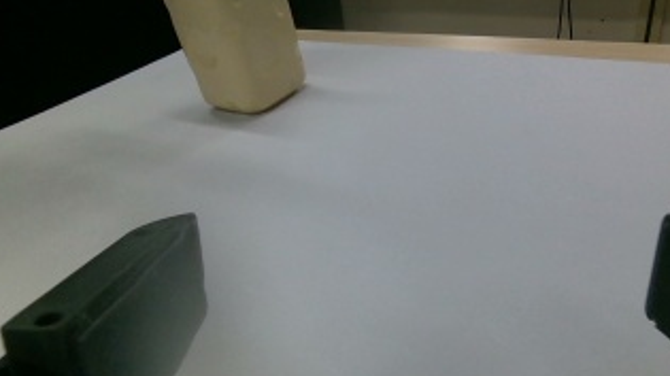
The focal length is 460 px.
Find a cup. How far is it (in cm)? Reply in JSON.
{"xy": [228, 7], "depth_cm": 35.8}
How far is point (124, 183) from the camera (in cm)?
35.2
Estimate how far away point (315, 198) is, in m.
0.294
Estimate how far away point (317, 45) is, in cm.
54.9
